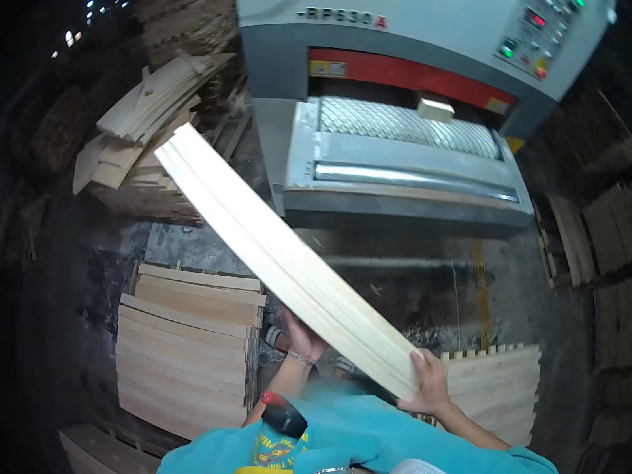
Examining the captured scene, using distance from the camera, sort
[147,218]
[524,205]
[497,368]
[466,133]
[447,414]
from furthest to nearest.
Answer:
[147,218], [497,368], [466,133], [524,205], [447,414]

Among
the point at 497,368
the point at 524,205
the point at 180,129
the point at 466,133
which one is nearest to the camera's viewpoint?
the point at 180,129

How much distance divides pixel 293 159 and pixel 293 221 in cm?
90.4

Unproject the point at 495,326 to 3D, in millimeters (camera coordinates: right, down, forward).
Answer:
(1281, 649, 1313)

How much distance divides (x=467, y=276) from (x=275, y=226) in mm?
1556

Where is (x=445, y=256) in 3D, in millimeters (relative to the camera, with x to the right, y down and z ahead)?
(900, 134, 1523)

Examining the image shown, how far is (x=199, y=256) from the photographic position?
1539 mm

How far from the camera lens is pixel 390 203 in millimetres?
575

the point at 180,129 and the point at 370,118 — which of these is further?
the point at 370,118

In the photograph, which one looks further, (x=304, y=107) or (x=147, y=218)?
(x=147, y=218)

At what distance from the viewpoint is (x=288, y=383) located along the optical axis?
397 millimetres

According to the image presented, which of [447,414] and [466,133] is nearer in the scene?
[447,414]

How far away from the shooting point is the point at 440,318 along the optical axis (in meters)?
1.35

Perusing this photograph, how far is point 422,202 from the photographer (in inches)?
22.84

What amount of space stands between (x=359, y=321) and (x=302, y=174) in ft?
1.20

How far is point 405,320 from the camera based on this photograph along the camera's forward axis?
53.26 inches

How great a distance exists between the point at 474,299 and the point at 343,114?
149.4 cm

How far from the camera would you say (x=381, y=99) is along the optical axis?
0.70 m

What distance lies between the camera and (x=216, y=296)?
123.7 centimetres

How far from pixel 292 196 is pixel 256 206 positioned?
14.1cm

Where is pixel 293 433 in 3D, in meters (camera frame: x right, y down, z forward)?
(-0.032, 0.231, 0.217)

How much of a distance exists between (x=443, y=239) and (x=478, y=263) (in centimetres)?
37.7

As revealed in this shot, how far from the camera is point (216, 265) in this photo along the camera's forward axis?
150.4 centimetres
